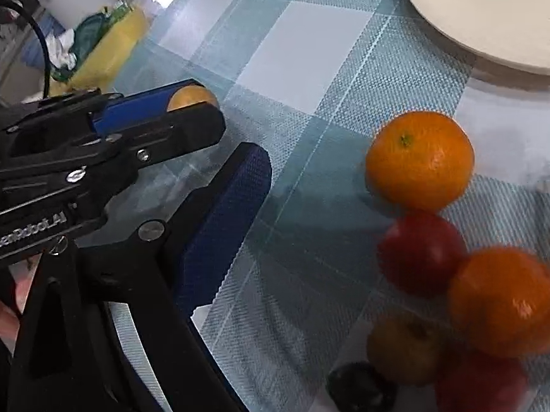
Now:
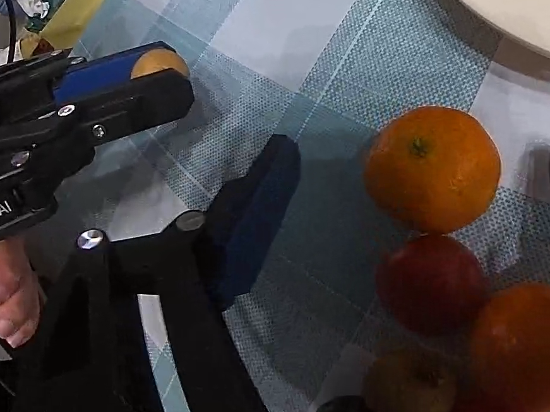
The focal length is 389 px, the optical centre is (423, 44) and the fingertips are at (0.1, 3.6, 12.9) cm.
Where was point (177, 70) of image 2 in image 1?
[209, 103]
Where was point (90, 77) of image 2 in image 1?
[129, 110]
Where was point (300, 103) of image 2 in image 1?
[315, 124]
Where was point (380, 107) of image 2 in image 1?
[381, 121]
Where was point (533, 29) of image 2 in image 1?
[503, 47]
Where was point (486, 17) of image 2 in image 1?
[463, 42]
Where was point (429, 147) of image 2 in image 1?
[411, 141]
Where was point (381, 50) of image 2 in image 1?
[380, 75]
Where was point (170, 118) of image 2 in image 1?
[206, 143]
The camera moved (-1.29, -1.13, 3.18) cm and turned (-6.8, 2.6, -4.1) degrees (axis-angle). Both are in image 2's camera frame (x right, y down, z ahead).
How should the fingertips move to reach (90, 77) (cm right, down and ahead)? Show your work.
Same point in image 1: (129, 110)
Lens distortion: large, but it has little effect on this depth
With the camera's turn undone = (129, 110) rotated by (6.8, -2.6, 4.1) degrees = (101, 43)
Shift in y = 43 − 77 = -34 px
Pixels from centre = 43 − 44 = -1 px
Depth = (focal length × move down − pixels from centre × move ahead) ÷ shift = (389 × (-1.13) − (-1) × 3.18) ÷ (-34) = (-439.57 − (-3.18)) ÷ (-34) = -436.39 ÷ (-34) = 12.8 cm
Right of the camera ≈ -15.3 cm
Down from the camera ≈ 1.5 cm
Offset = (right, down, depth) − fingertips = (-15.3, 1.5, 12.8) − (0.1, 3.6, 12.9) = (-15.4, -2.1, -0.1) cm
Between the fingers? no
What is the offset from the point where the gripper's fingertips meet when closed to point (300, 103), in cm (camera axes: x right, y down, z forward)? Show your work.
Same point in image 1: (315, 124)
Lens distortion: small
With the camera's turn undone = (315, 124) rotated by (6.8, -2.6, 4.1) degrees = (294, 69)
Shift in y = 69 − 103 = -34 px
Pixels from centre = 69 − 44 = 25 px
Depth = (focal length × move down − pixels from centre × move ahead) ÷ shift = (389 × (-1.13) − 25 × 3.18) ÷ (-34) = (-439.57 − 79.5) ÷ (-34) = -519.07 ÷ (-34) = 15.3 cm
Right of the camera ≈ -5.1 cm
Down from the camera ≈ 2.5 cm
Offset = (right, down, depth) − fingertips = (-5.1, 2.5, 15.3) − (0.1, 3.6, 12.9) = (-5.2, -1.1, 2.4) cm
Between the fingers? no
